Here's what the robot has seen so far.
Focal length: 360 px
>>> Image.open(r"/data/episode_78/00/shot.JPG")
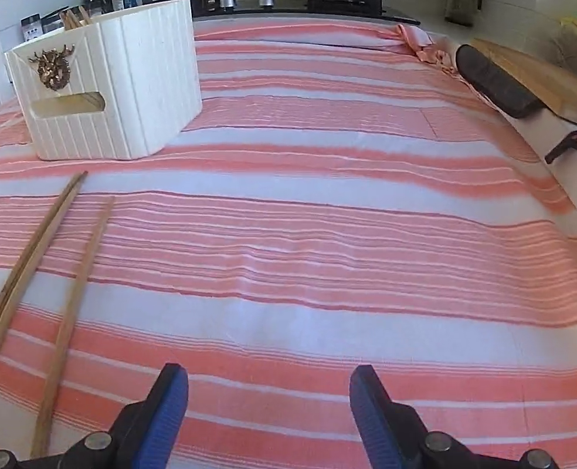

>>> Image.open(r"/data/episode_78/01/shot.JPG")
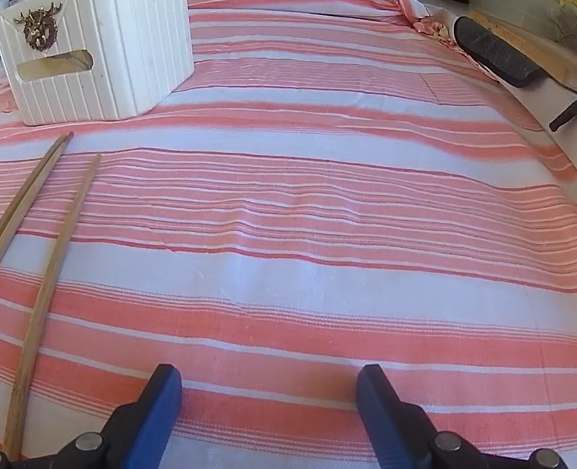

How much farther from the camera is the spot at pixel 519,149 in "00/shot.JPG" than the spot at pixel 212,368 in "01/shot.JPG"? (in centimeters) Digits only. 18.8
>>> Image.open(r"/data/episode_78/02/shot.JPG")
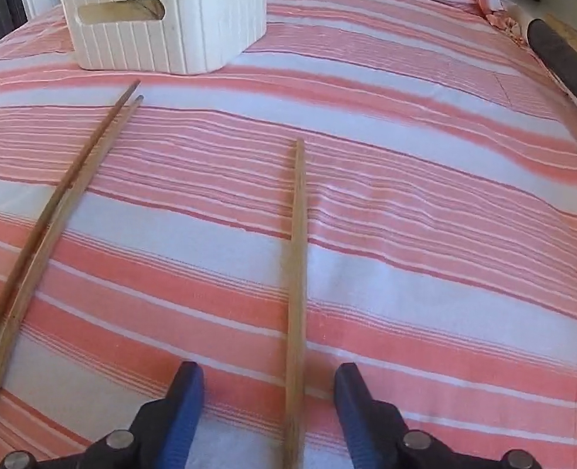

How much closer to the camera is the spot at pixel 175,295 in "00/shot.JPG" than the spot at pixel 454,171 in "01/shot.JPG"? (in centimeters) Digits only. 3.8
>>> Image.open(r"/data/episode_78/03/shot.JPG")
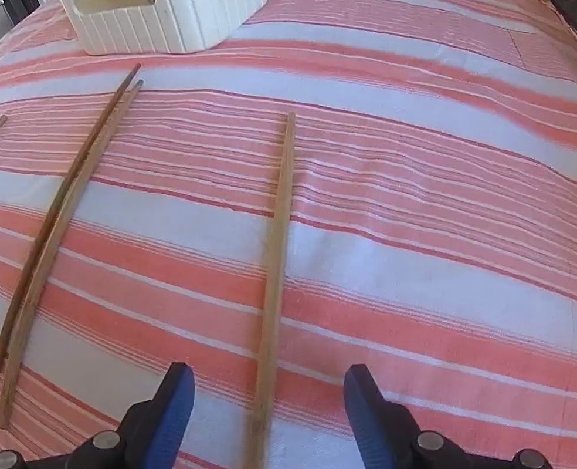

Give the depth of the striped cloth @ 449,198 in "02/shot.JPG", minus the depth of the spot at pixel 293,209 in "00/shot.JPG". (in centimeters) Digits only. -4.6
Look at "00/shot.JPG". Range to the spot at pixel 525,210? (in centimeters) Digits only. 21.9
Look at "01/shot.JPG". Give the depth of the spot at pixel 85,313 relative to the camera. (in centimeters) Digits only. 13.3
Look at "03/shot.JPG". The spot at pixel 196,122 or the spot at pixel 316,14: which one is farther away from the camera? spot at pixel 316,14
